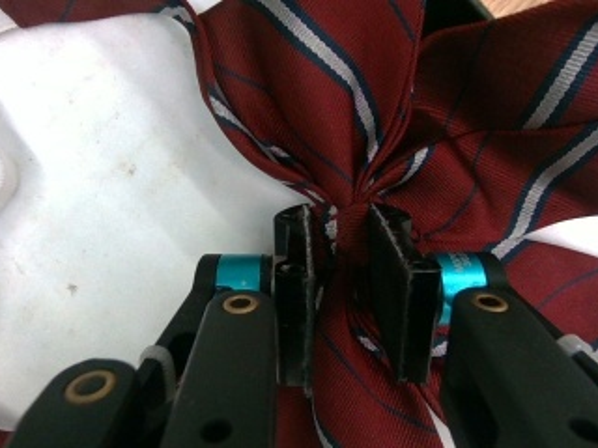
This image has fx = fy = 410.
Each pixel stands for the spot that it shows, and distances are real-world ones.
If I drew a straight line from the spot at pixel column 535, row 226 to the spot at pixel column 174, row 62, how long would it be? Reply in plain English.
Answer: About 0.109 m.
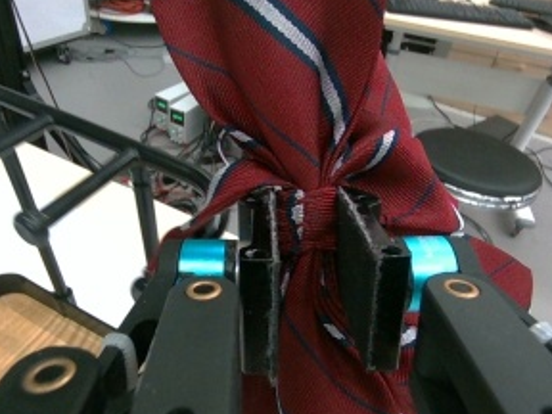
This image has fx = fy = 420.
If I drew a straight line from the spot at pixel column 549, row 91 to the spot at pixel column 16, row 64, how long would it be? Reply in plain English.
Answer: About 1.748 m.
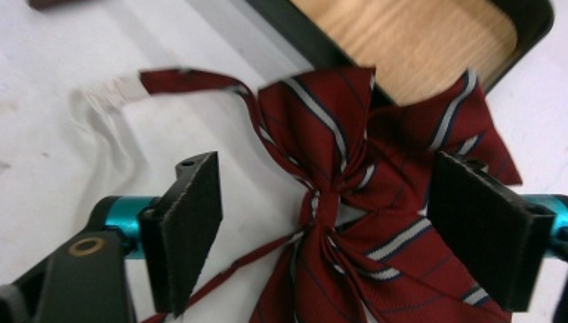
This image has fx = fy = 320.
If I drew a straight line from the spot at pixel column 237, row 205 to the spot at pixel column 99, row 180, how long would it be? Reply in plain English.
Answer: About 0.066 m.
